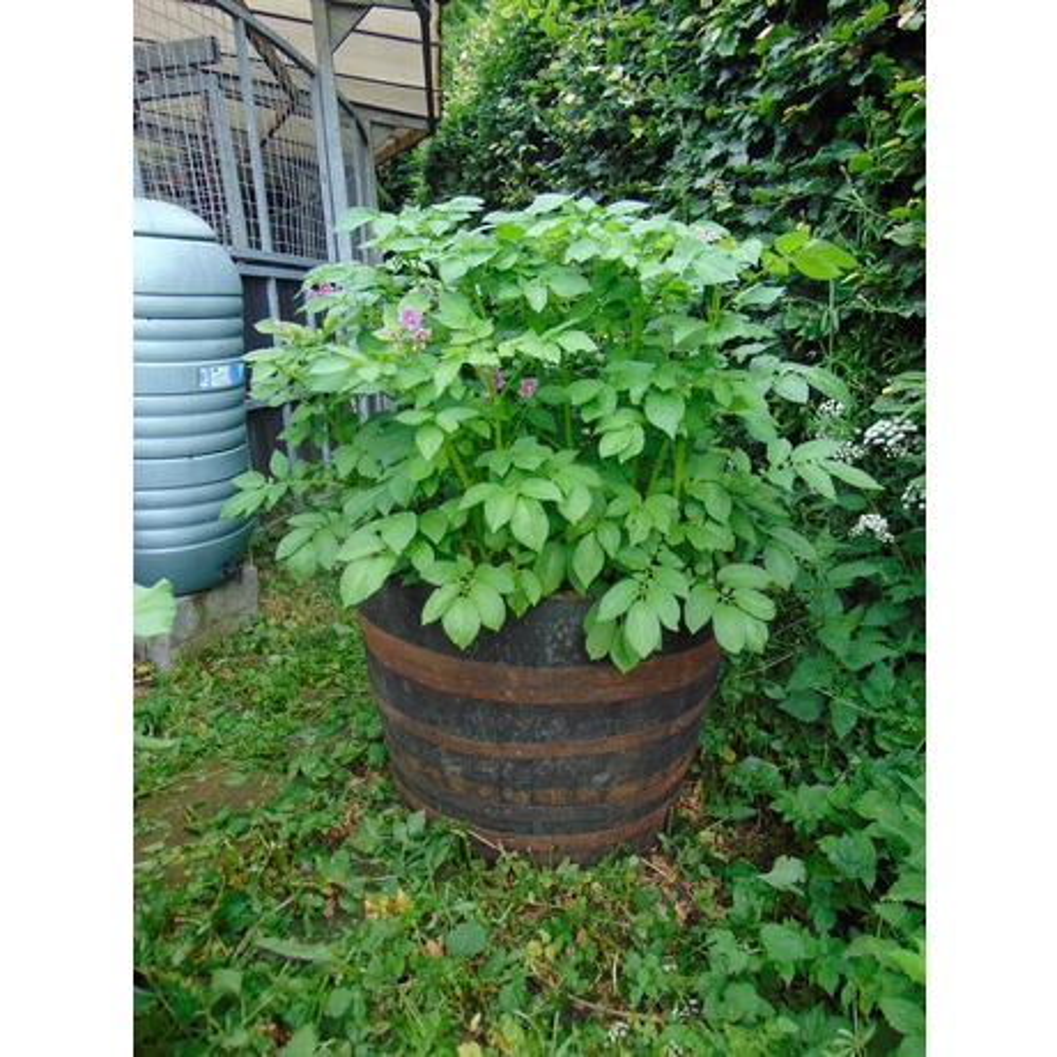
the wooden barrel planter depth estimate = 5.2 feet
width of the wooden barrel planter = 1.8 feet
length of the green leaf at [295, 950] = 0.4 feet
